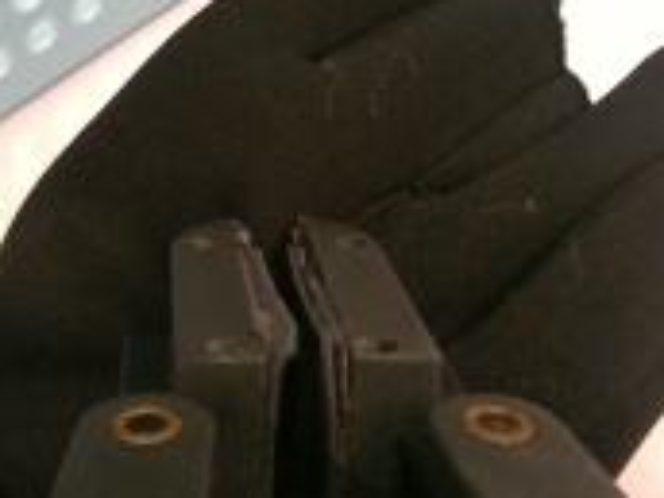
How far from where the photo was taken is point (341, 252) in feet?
0.335

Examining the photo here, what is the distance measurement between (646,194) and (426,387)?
9.6 cm

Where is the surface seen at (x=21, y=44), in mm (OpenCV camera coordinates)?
(-78, -52, 201)

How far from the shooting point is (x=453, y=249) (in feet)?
0.502

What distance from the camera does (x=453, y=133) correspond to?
0.167 metres

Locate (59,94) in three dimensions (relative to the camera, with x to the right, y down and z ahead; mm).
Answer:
(-75, -43, 223)

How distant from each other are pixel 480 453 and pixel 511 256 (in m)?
0.088

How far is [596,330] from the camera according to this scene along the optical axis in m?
0.144

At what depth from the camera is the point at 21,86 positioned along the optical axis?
0.212 m

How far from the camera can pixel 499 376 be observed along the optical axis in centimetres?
13.7

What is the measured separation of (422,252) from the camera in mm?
151

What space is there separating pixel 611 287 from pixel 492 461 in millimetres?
86

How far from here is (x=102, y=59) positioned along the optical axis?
0.229 meters

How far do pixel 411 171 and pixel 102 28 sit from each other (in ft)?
0.350

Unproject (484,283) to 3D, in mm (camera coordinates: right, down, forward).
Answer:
(26, 6, 152)

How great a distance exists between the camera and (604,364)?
142mm
